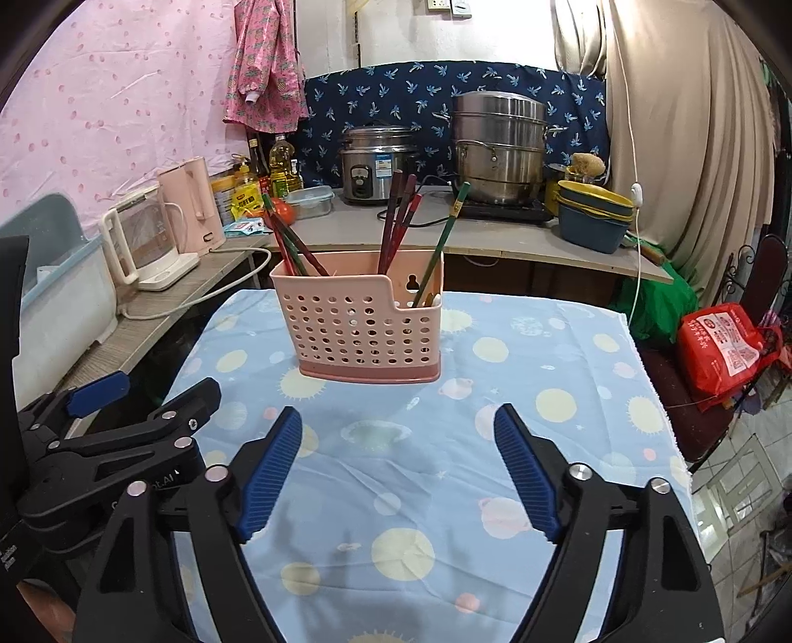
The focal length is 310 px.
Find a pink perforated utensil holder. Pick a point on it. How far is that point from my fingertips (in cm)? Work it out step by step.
Where the fingertips would meet: pixel (400, 417), depth ≈ 12.9 cm
Pink perforated utensil holder: pixel (350, 322), depth ≈ 32.8 cm
Forward = object depth - fingertip depth = 32.8 - 12.9 = 19.9 cm
Right of the fingertips ≈ -5.2 cm
Down from the fingertips ≈ -4.7 cm
Distance = √(forward² + right² + down²) = √(19.9² + (-5.2)² + (-4.7)²) = 21.1 cm
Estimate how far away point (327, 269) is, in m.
0.356
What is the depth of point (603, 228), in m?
0.584
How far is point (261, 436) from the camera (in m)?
0.311
